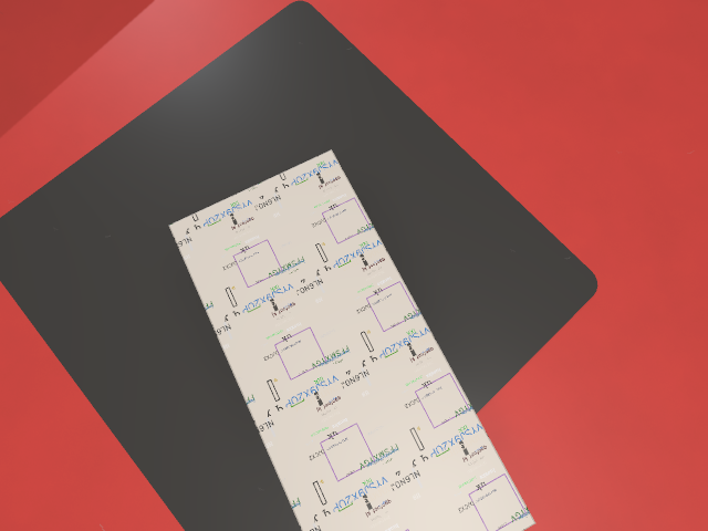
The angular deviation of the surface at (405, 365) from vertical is 90 deg.
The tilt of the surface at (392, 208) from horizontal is 0 deg.
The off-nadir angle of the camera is 13 deg.
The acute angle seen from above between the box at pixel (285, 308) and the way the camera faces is 27 deg.
